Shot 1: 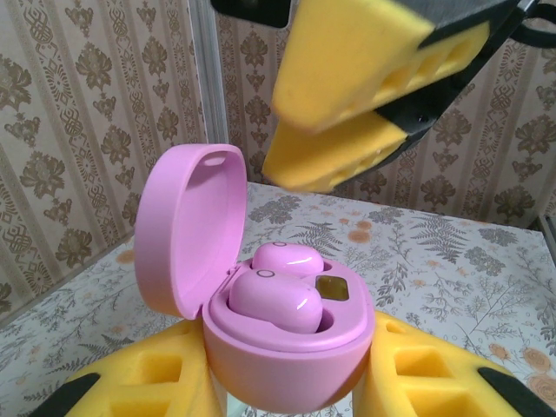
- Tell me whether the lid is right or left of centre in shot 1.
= left
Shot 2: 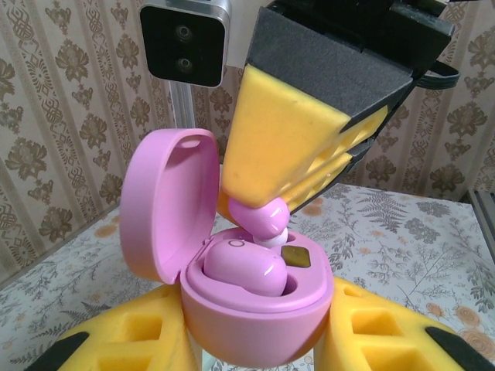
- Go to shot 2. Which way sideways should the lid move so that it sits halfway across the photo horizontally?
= right
